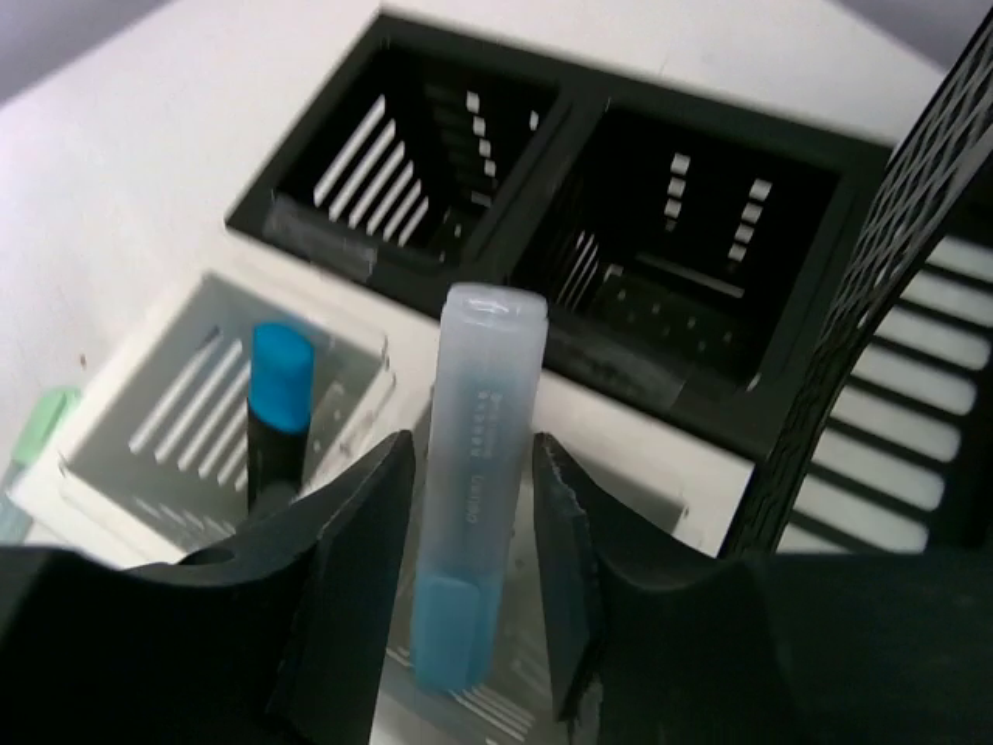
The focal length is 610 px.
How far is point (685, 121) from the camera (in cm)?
19.0
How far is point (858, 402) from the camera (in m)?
0.27
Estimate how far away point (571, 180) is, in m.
0.19
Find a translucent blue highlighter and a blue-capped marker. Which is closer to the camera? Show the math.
Translucent blue highlighter: pixel (489, 388), depth ≈ 13.7 cm
Blue-capped marker: pixel (280, 388), depth ≈ 20.8 cm
Depths: 13.7 < 20.8
Closer: translucent blue highlighter
